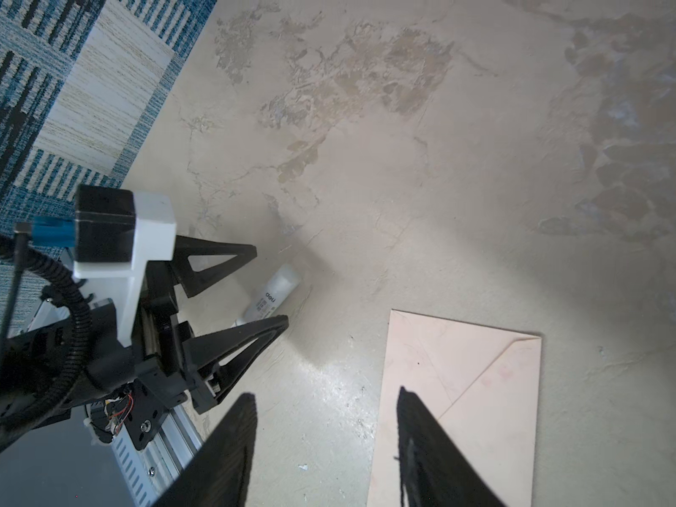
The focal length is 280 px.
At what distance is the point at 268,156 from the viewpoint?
1.171 ft

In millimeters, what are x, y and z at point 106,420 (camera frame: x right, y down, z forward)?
(-325, 219, 389)

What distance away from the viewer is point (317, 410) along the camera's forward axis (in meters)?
0.277

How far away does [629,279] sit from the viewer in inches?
7.95

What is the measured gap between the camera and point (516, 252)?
0.232 meters

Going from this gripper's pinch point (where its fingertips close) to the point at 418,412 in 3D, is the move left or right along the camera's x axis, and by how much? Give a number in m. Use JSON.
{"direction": "right", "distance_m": 0.027}

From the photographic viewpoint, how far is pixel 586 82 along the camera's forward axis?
23.1 cm

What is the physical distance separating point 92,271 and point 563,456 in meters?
0.313

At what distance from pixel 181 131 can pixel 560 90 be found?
48.1 cm

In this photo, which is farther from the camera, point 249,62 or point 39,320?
point 39,320

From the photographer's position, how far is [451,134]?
26.7 cm

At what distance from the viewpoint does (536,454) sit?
20.7cm

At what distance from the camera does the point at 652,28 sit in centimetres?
22.0

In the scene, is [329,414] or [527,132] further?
[329,414]

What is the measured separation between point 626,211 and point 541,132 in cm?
8.0

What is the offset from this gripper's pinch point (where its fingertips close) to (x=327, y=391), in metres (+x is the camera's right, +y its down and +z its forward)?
(-0.006, 0.075, 0.181)

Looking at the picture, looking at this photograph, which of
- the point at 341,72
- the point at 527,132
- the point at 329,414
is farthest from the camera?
the point at 341,72

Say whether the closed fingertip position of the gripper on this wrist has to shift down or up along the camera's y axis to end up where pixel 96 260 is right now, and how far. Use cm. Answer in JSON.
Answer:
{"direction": "up", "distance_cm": 4.6}

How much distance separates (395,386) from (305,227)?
173 millimetres

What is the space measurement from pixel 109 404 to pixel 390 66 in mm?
540

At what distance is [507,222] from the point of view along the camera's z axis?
0.238m

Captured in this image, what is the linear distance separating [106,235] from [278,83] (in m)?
0.309

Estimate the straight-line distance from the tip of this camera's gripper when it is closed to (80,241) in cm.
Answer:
14.1

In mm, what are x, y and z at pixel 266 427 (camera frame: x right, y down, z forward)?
(-75, 169, 296)

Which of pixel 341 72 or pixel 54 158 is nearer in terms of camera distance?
pixel 341 72

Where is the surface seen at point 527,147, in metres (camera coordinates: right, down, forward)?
(0.156, -0.082, 0.240)

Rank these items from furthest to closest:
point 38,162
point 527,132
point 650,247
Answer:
point 38,162 > point 527,132 > point 650,247
